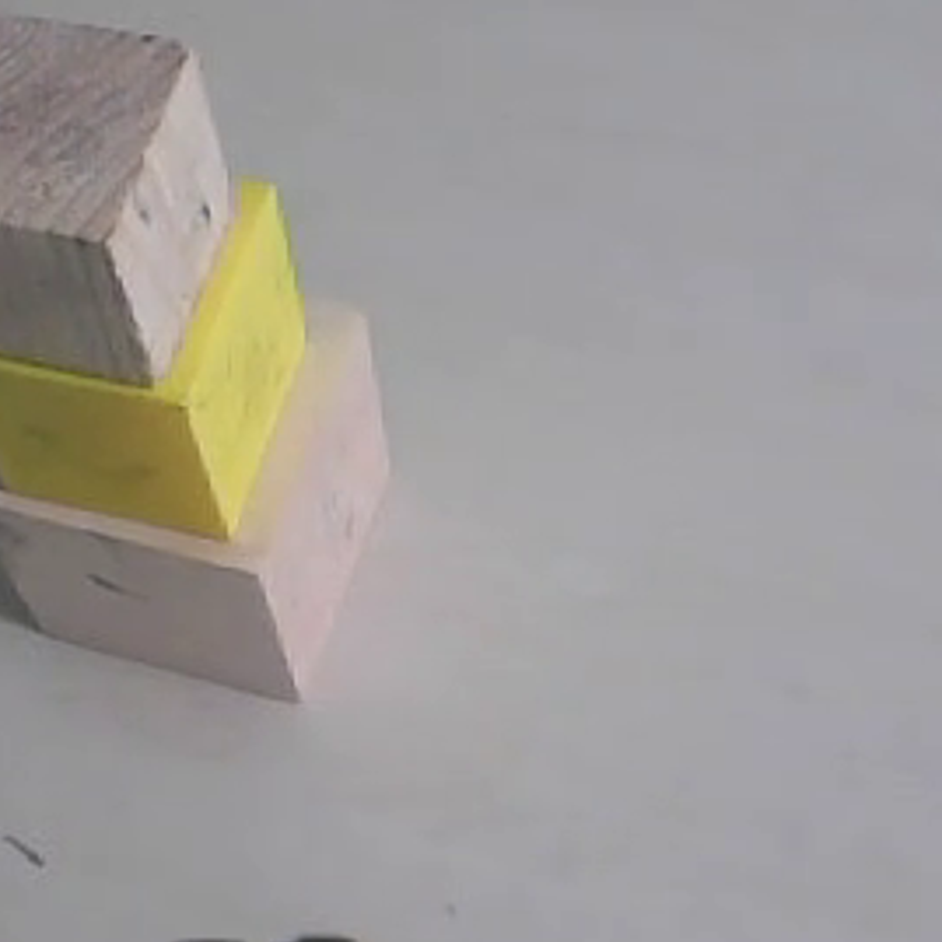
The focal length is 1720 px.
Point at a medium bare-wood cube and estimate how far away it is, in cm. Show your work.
Pixel: (57, 187)
Edges: (18, 359), (96, 29)
Apparent size = √((96 − 18)² + (359 − 29)²) = 339 px
Actual size ≈ 6.8 cm
Depth = focal length × actual size / apparent size = 1720 × 6.8 / 339 = 34.5 cm
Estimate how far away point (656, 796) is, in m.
0.44
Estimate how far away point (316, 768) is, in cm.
46.4
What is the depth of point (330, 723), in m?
0.47
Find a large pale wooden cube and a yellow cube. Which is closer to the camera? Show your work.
Large pale wooden cube: at (236, 614), depth ≈ 43.2 cm
Yellow cube: at (166, 456), depth ≈ 37.9 cm
Compare the depths: 37.9 < 43.2
Answer: yellow cube
